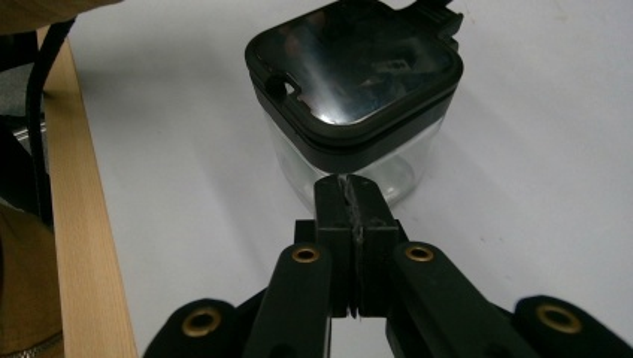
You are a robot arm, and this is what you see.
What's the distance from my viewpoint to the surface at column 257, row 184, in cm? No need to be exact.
21 centimetres
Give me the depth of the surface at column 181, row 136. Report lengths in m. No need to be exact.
0.23 metres
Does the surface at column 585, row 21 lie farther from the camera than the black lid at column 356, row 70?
Yes
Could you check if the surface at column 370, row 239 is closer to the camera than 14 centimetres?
Yes
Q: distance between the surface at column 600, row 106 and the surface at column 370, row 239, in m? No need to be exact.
0.25 metres
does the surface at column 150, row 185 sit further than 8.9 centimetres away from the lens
Yes
